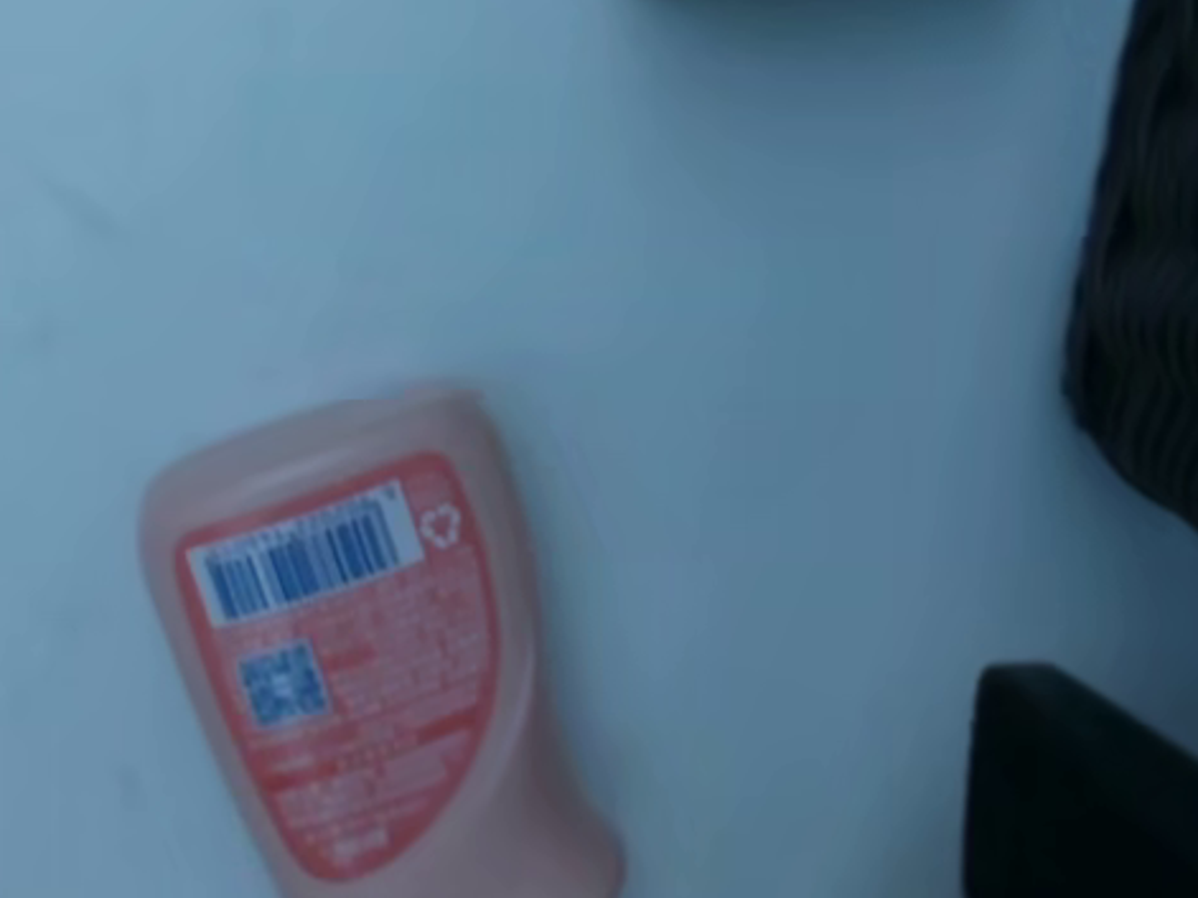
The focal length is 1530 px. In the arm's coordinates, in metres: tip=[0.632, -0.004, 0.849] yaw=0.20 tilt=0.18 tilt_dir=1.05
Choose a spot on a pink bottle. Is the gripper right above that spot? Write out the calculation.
Pink bottle: at (354, 665)
Spot straight below the gripper: (349, 398)
Error right in the picture ≈ -0.001 m
Error up in the picture ≈ -0.035 m
Picture right, in the arm's axes = (cos(yaw), sin(yaw)) = (cos(0.20), sin(0.20)) = (0.980, 0.199)
Picture up, in the arm's axes = (-sin(yaw), cos(yaw)) = (-0.199, 0.980)
Move = error right × picture right + error up × picture up = -0.001 × (0.980, 0.199) + (-0.035) × (-0.199, 0.980) = (0.006, -0.034) m
Target = tip + move = (0.632, -0.004) + (0.006, -0.034) = (0.638, -0.038) m
Length of the move = √(0.006² + (-0.034)²) = 0.035 m
Lined up (within 0.02 m)? 0.035 ≥ 0.02, so no
